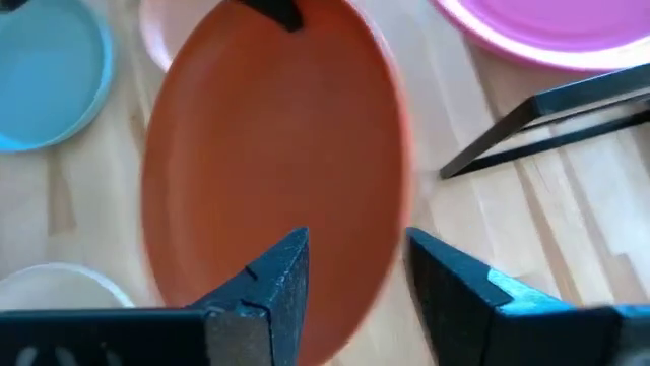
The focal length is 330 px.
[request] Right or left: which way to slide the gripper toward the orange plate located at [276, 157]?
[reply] Left.
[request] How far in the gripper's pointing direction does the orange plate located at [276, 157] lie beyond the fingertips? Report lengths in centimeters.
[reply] 8.3 centimeters.
